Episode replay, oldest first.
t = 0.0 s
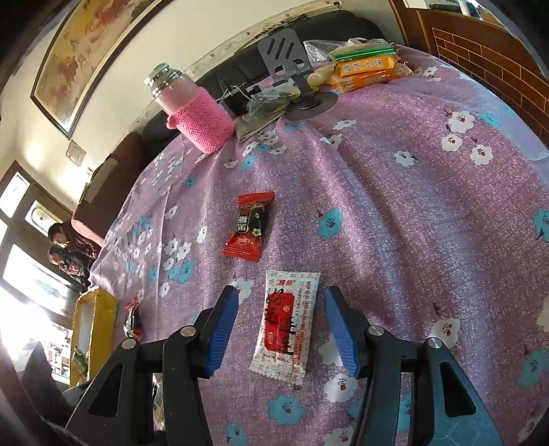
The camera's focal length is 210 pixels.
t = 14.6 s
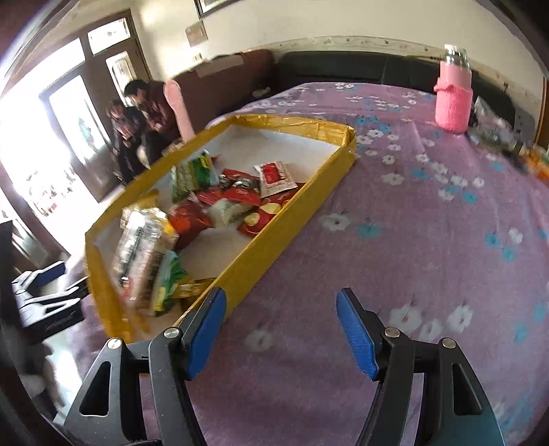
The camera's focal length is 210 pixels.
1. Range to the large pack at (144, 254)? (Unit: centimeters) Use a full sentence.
The distance from the camera to the large pack at (144, 254) is 14.1 cm.
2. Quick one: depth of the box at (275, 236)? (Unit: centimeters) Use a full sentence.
From where the picture was taken, the box at (275, 236) is about 16.1 cm away.
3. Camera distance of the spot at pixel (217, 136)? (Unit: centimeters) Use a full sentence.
The camera sees the spot at pixel (217, 136) at a depth of 32.7 cm.
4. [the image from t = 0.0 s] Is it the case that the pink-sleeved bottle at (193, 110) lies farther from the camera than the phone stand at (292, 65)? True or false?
True.
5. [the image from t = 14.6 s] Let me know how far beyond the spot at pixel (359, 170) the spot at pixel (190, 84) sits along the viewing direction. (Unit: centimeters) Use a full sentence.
The depth of the spot at pixel (190, 84) exceeds that of the spot at pixel (359, 170) by 71.0 cm.
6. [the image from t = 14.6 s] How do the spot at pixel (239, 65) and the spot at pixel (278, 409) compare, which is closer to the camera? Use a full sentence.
Between the spot at pixel (278, 409) and the spot at pixel (239, 65), the nearer to the camera turns out to be the spot at pixel (278, 409).
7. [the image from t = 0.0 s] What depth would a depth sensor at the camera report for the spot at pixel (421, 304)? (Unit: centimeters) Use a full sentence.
The spot at pixel (421, 304) has a depth from the camera of 9.0 cm.
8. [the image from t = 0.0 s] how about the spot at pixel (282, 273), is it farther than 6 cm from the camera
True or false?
True.
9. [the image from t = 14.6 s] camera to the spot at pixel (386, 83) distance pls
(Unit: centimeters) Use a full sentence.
Looking through the camera, the spot at pixel (386, 83) is about 94.7 cm away.
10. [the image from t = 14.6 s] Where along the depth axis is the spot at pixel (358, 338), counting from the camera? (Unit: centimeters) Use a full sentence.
The range from the camera to the spot at pixel (358, 338) is 7.7 cm.
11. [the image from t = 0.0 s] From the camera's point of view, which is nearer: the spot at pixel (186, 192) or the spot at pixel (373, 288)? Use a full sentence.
The spot at pixel (186, 192) and the spot at pixel (373, 288) differ in depth, and the closer of them is the spot at pixel (373, 288).
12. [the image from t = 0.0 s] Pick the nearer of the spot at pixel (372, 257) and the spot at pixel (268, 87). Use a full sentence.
In the depth comparison of the spot at pixel (372, 257) and the spot at pixel (268, 87), the closer one is the spot at pixel (372, 257).
